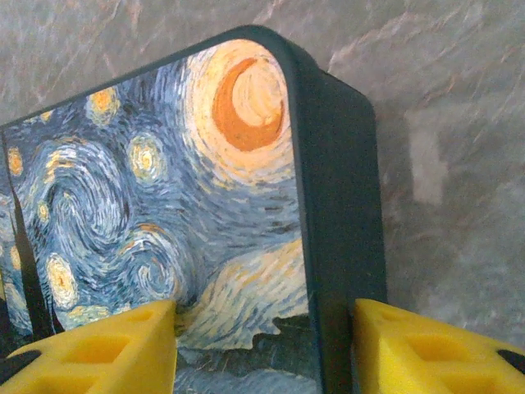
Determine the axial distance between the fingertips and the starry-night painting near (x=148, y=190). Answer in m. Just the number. 0.017
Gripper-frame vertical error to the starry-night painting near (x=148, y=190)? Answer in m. up 0.032
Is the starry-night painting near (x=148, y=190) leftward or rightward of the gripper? left
